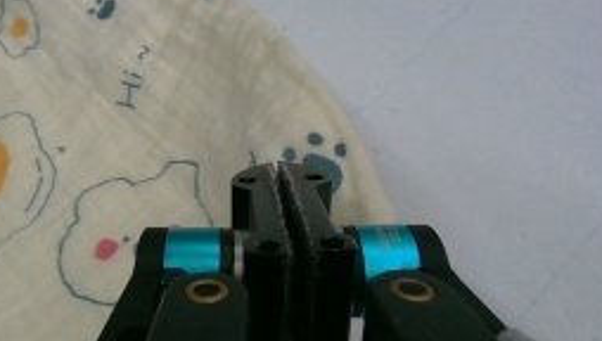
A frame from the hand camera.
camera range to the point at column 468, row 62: 0.174 meters
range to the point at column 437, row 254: 0.083 meters
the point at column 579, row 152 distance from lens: 0.151 meters
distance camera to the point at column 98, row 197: 0.166 meters
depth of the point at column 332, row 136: 0.145 meters
